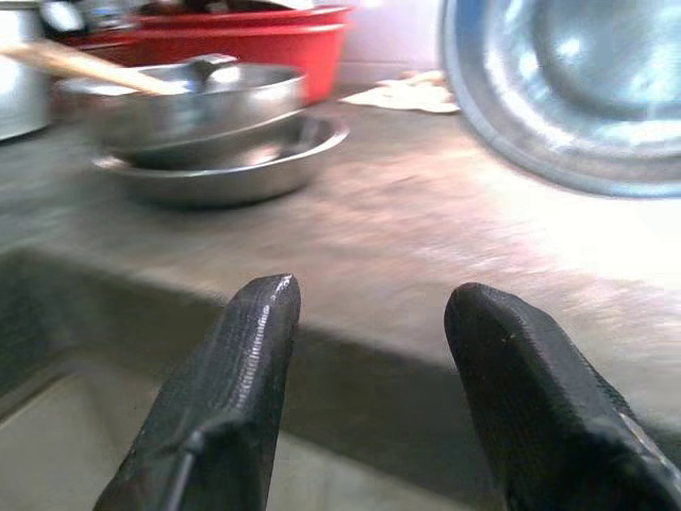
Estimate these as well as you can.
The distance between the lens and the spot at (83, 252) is 22.2 centimetres.
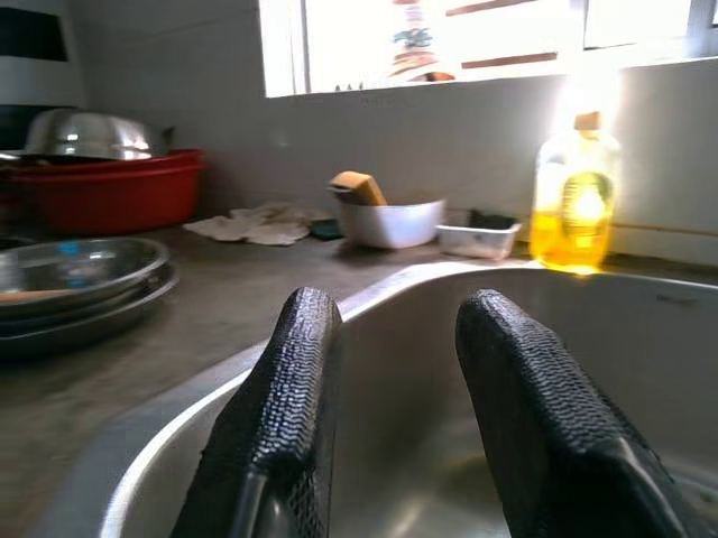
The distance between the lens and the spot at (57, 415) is 24.3 centimetres.
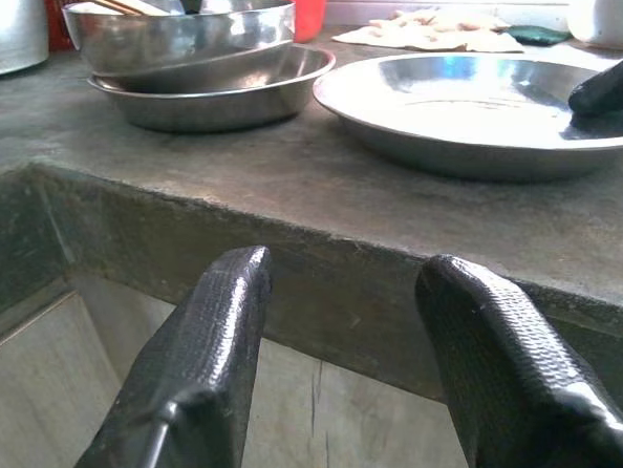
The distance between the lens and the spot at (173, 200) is 20.4 centimetres.
